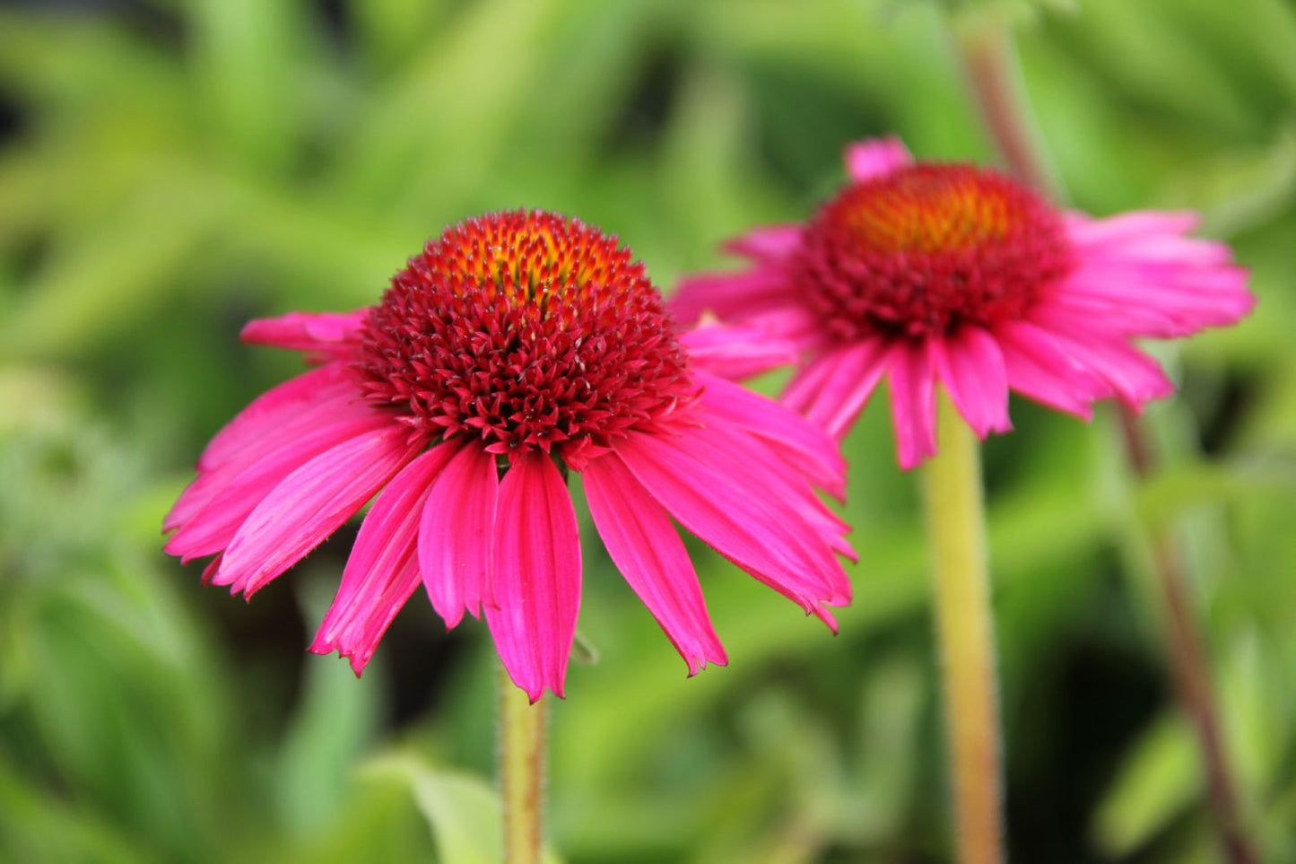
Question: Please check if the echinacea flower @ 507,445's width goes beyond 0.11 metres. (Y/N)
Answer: N

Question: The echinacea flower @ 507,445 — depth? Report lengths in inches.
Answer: 8.9 inches

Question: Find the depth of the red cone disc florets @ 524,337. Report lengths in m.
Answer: 0.230 metres

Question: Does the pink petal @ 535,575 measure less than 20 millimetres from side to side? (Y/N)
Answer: Y

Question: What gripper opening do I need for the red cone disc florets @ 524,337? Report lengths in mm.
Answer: 35 millimetres

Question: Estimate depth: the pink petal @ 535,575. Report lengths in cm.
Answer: 21.5 centimetres

